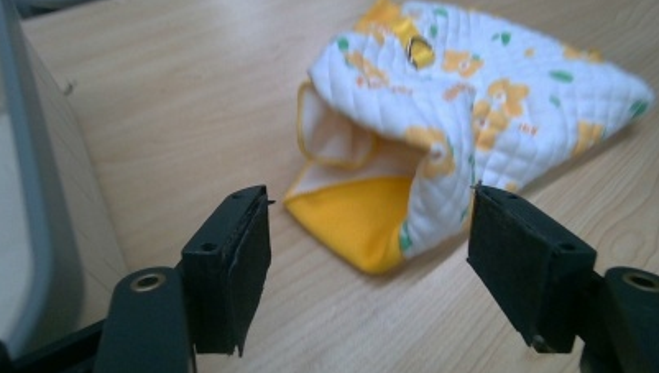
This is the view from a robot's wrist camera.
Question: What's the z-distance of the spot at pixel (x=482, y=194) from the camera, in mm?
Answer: 94 mm

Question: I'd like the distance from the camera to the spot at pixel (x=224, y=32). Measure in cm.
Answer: 32.7 cm

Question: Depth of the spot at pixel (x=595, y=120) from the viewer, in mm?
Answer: 206 mm

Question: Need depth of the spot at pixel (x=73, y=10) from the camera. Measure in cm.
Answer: 36.0 cm

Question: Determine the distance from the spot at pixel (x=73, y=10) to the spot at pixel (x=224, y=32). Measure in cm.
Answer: 16.8 cm

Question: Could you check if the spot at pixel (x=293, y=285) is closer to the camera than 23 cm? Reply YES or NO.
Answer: YES

